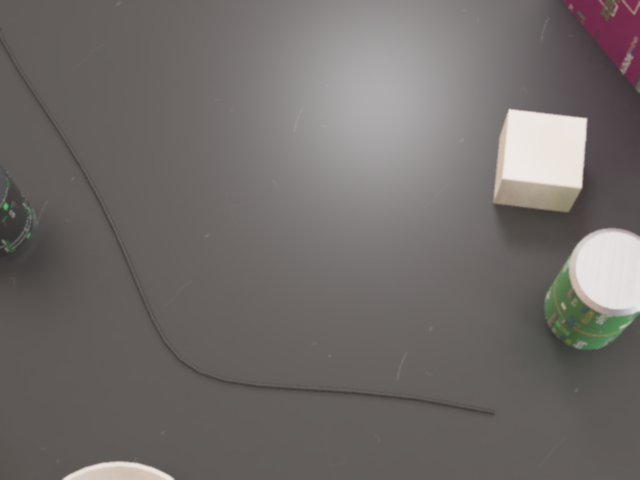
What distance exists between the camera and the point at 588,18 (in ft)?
3.566

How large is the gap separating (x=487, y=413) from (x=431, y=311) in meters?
0.094

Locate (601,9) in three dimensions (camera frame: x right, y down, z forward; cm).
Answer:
(23.6, -19.3, 105.6)

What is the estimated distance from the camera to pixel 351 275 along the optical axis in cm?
104.0

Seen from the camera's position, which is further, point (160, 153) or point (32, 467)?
point (160, 153)

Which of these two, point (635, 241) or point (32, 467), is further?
point (32, 467)

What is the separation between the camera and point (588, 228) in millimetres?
1050

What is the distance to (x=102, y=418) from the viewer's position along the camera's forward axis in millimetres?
1008

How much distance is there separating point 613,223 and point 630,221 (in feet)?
0.047

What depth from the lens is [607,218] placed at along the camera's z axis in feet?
3.453

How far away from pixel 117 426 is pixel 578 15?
20.72 inches

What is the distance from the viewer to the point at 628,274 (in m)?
0.912

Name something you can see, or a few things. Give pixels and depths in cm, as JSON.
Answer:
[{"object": "can", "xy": [596, 290], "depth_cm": 90.8}]

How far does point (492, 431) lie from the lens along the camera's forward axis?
1001 millimetres

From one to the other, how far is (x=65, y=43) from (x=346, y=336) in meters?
0.359

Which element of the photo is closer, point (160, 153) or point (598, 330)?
point (598, 330)

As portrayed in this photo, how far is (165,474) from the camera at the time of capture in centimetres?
95.0

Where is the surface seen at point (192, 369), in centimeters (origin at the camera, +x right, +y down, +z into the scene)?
(-10.3, 10.4, 101.6)
